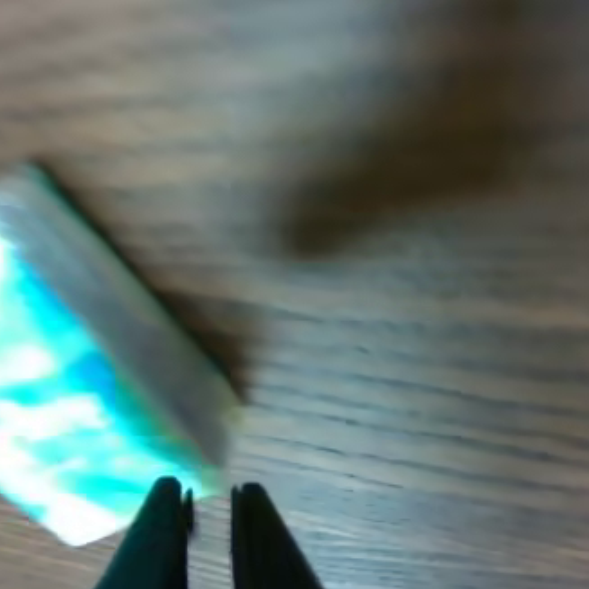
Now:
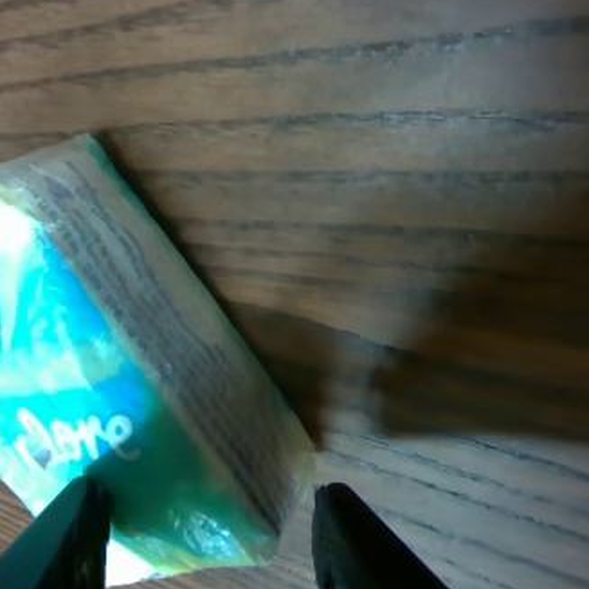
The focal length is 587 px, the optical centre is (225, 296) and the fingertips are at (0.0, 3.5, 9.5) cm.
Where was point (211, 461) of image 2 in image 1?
[164, 419]
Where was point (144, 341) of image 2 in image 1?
[103, 330]
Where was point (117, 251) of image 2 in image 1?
[69, 260]
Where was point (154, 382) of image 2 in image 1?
[113, 363]
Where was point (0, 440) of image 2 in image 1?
out of view
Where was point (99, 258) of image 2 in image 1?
[57, 267]
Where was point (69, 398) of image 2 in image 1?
[40, 386]
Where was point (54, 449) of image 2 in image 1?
[29, 431]
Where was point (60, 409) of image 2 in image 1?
[32, 397]
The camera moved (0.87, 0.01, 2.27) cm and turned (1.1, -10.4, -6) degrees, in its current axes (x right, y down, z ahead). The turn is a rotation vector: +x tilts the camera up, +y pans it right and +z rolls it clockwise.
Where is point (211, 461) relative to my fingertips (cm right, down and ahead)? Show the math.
In image 1: (164, 419)
Lens distortion: small
Corrected for the turn = (164, 419) rotated by (-1.1, 10.4, 6) degrees = (258, 429)
Shift in x = 258 - 211 = 47 px
Pixels from centre = 258 - 225 = 33 px
Depth = (focal length * move right - pixels from centre * move ahead) / shift = (587 * 0.87 - 33 * 2.27) / 47 = (510.69 - 74.91) / 47 = 435.78 / 47 = 9.3 cm
Right of the camera = (x - centre x) * depth / focal length = (211 - 225) * 9.3 / 587 = -0.2 cm
Down from the camera = (y - centre y) * depth / focal length = (461 - 296) * 9.3 / 587 = 2.6 cm
Offset = (right, down, depth) - fingertips = (-0.2, 2.6, 9.3) - (0.0, 3.5, 9.5) = (-0.2, -0.9, -0.2) cm
Between the fingers? yes
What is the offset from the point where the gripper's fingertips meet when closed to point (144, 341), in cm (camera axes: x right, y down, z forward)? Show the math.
In image 1: (103, 330)
Lens distortion: small
Corrected for the turn = (103, 330) rotated by (-1.1, 10.4, 6) degrees = (208, 333)
Shift in x = 208 - 144 = 64 px
Pixels from centre = 208 - 225 = -17 px
Depth = (focal length * move right - pixels from centre * move ahead) / shift = (587 * 0.87 - (-17) * 2.27) / 64 = (510.69 - (-38.59)) / 64 = 549.28 / 64 = 8.6 cm
Right of the camera = (x - centre x) * depth / focal length = (144 - 225) * 8.6 / 587 = -1.2 cm
Down from the camera = (y - centre y) * depth / focal length = (341 - 296) * 8.6 / 587 = 0.7 cm
Offset = (right, down, depth) - fingertips = (-1.2, 0.7, 8.6) - (0.0, 3.5, 9.5) = (-1.2, -2.8, -0.9) cm
Between the fingers? no
